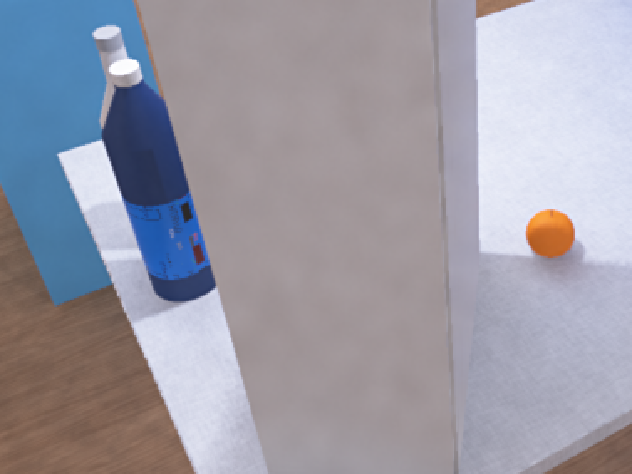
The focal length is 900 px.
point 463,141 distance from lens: 32 inches.
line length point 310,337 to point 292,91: 10 inches.
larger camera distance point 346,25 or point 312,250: Point 312,250.
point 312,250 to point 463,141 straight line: 8 inches.
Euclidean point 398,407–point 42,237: 57 inches.
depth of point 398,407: 33 inches.
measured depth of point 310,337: 31 inches.
